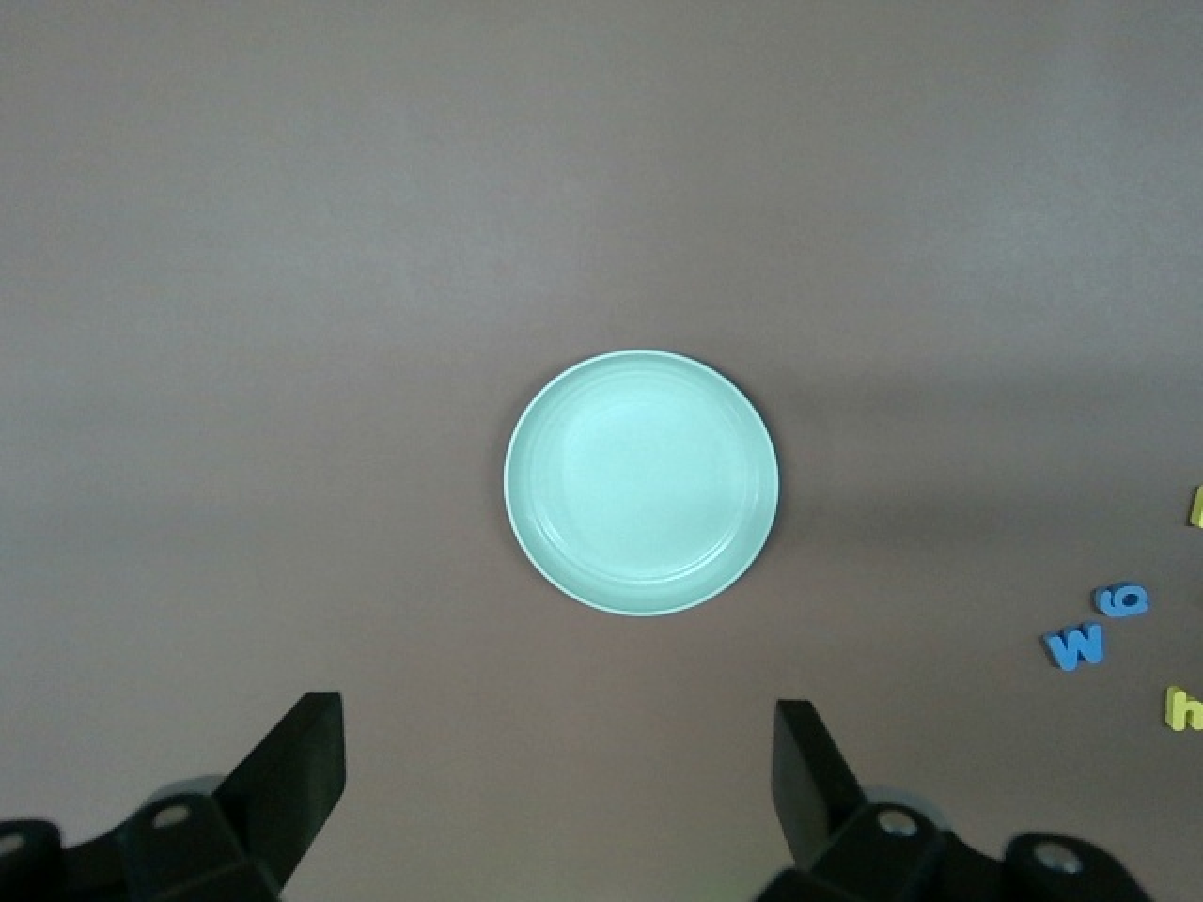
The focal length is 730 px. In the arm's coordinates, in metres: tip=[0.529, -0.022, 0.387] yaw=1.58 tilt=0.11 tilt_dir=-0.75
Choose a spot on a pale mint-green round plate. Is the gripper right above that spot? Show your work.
Pale mint-green round plate: pixel (641, 461)
Spot straight below the gripper: (633, 453)
Offset right in the picture ≈ 0.006 m
Offset up in the picture ≈ -0.006 m
Picture right, in the arm's axes = (cos(yaw), sin(yaw)) = (cos(1.58), sin(1.58)) = (-0.009, 1.000)
Picture up, in the arm's axes = (-sin(yaw), cos(yaw)) = (-1.000, -0.009)
Move = offset right * picture right + offset up * picture up = 0.006 * (-0.009, 1.000) + (-0.006) * (-1.000, -0.009) = (0.006, 0.006) m
Goal = tip + move = (0.529, -0.022) + (0.006, 0.006) = (0.535, -0.016) m
Distance to move = sqrt(0.006^2 + 0.006^2) = 0.008 m
Lined up (within 0.02 m)? 0.008 < 0.02, so yes
